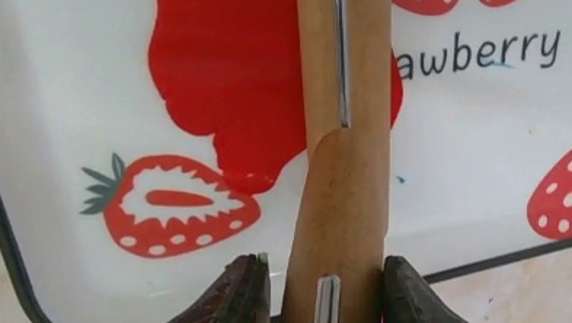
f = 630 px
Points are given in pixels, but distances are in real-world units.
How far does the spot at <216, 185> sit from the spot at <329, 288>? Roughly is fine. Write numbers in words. Fourteen centimetres.
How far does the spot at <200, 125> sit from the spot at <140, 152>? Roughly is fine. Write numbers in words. Two centimetres.
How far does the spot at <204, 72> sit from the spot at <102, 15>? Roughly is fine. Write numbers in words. Four centimetres.
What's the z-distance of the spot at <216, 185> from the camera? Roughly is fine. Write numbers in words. Twenty-five centimetres.
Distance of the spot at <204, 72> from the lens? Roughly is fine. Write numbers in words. Twenty-three centimetres.
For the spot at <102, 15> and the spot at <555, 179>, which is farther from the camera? The spot at <555, 179>.
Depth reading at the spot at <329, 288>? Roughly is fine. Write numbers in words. Eleven centimetres.
